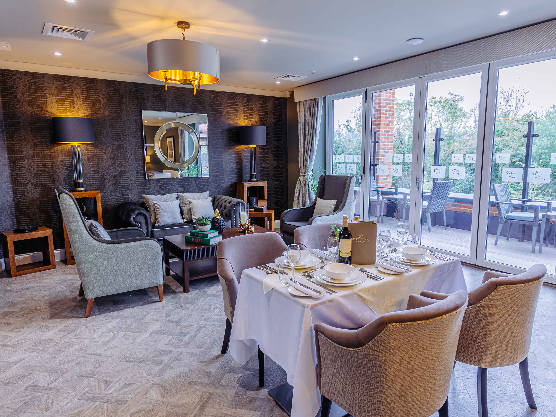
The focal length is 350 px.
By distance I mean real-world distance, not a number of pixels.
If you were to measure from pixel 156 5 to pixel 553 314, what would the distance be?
4.27 metres

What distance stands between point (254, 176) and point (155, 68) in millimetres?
3471

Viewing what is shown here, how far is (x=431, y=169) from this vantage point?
15.2 ft

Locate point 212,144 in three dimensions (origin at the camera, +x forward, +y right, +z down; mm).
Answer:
(6152, -1146, -1111)

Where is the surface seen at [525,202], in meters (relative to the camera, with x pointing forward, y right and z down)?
(3.83, 2.69, -0.07)

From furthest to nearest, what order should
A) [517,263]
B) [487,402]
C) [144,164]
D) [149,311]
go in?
1. [144,164]
2. [517,263]
3. [149,311]
4. [487,402]

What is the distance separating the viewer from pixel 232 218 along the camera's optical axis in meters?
5.27

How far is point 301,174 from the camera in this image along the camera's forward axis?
6578 millimetres

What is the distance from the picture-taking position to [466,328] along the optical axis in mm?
1705

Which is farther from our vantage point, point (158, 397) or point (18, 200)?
point (18, 200)

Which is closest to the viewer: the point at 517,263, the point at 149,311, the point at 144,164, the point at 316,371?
the point at 316,371

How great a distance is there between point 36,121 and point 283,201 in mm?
4286

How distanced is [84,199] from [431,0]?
489cm

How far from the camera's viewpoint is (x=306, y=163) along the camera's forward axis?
21.3ft

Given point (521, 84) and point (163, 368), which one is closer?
point (163, 368)

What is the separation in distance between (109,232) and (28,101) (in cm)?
231

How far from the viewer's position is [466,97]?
424 cm

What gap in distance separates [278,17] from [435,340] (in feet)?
9.84

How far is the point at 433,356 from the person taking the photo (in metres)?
1.32

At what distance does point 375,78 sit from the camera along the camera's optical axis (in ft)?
16.8

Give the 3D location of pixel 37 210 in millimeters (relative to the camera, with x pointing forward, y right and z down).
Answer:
(4843, -3306, 22)

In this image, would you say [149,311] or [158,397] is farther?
[149,311]

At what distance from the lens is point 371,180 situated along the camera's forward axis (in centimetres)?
554
